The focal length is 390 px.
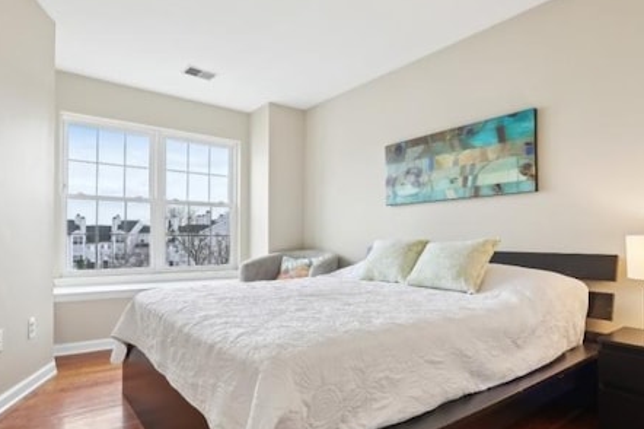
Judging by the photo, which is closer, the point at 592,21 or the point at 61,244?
the point at 592,21

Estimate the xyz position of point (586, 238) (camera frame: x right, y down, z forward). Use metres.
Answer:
(1.59, 0.16, 2.65)

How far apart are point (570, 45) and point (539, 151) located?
0.65 m

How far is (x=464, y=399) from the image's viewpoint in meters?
1.62

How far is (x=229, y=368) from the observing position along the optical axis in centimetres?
123

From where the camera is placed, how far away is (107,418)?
6.78ft

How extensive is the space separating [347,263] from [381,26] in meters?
2.19

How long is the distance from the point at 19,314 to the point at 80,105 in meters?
2.16

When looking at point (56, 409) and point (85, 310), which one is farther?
point (85, 310)

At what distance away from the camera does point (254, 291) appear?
232 centimetres

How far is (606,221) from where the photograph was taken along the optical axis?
258 cm

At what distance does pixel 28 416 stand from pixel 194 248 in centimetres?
249

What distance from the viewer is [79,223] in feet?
11.8

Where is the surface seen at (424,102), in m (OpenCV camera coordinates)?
(0.83, -0.93, 3.55)

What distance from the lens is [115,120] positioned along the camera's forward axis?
3798mm

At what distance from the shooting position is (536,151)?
113 inches

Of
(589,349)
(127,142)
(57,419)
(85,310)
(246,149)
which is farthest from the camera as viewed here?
(246,149)

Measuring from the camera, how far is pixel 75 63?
336 cm

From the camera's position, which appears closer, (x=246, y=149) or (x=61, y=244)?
(x=61, y=244)

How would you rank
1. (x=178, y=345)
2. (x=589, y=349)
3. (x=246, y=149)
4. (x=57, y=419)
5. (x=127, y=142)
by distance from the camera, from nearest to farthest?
(x=178, y=345) < (x=57, y=419) < (x=589, y=349) < (x=127, y=142) < (x=246, y=149)

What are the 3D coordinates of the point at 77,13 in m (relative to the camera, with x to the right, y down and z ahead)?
(-1.72, -1.40, 2.65)

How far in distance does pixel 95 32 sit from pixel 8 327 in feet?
7.23

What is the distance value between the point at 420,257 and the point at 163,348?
1803 millimetres
